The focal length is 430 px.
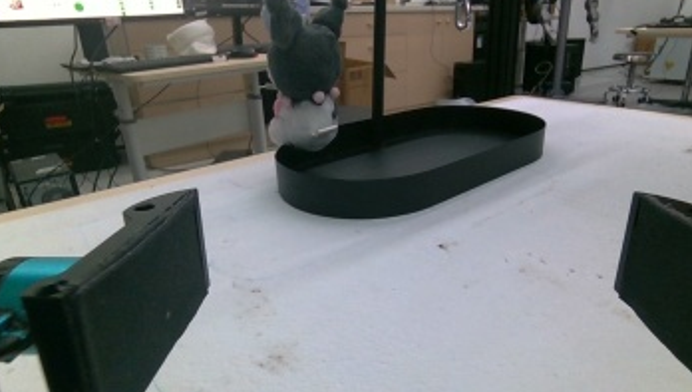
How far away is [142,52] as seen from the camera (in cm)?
174.0

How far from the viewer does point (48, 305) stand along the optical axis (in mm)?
56

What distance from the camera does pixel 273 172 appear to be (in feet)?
1.360

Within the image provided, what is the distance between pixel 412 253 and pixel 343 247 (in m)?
0.044

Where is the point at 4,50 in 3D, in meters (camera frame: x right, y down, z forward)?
(-1.885, -0.806, 2.457)

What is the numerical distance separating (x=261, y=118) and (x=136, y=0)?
2.226 feet

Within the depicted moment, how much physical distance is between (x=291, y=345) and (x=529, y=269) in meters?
0.138

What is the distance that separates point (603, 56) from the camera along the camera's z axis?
4.509 m

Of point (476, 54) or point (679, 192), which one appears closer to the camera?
point (679, 192)

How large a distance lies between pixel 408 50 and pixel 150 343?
129.30 inches

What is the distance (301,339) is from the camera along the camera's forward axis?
0.199 m

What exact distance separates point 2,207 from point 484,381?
144.2 cm

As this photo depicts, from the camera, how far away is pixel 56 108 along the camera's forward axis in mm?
2322

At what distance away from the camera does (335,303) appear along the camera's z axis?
0.726 feet

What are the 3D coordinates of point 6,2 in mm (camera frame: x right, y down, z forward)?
(-995, -568, 1302)

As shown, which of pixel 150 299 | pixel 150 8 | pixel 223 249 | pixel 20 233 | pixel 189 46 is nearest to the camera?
pixel 150 299

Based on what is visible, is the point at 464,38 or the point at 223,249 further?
the point at 464,38

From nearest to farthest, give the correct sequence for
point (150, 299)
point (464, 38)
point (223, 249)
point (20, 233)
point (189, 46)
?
1. point (150, 299)
2. point (223, 249)
3. point (20, 233)
4. point (189, 46)
5. point (464, 38)

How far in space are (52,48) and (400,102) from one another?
2.217 metres

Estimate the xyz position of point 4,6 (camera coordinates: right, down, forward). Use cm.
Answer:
(-99.9, -55.5, 130.0)

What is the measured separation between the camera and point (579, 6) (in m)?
3.905

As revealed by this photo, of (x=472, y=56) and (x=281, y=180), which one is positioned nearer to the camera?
(x=281, y=180)

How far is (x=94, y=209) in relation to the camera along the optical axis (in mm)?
352
